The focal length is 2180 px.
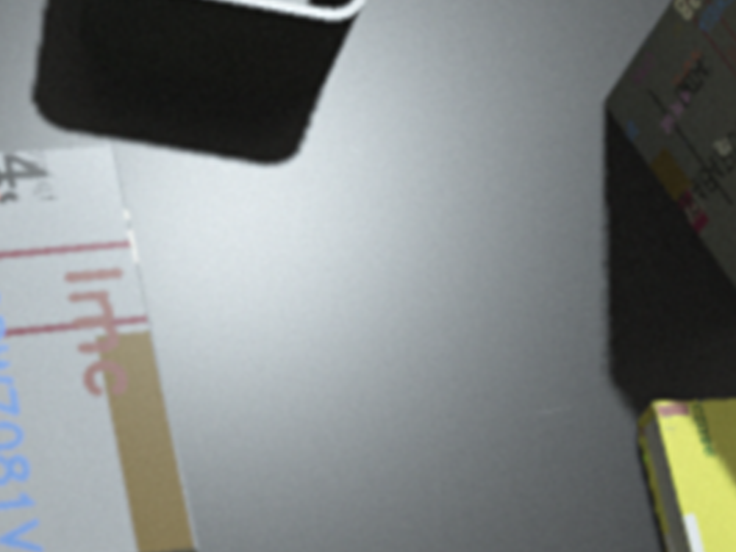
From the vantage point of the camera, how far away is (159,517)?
1.488ft

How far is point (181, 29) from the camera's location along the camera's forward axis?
675 mm

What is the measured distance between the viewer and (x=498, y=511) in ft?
2.161

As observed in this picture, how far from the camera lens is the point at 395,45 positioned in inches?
28.71

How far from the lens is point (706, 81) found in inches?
27.17
